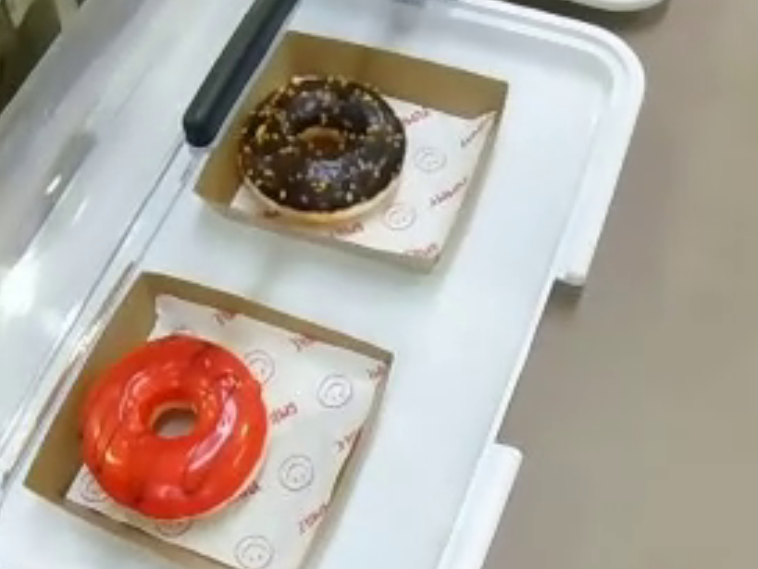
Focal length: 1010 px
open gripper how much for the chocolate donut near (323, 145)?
9.0 centimetres

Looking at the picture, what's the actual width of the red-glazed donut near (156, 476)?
8.9 centimetres

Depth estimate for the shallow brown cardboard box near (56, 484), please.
48.3 centimetres

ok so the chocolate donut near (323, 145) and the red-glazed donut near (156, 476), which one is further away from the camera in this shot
the chocolate donut

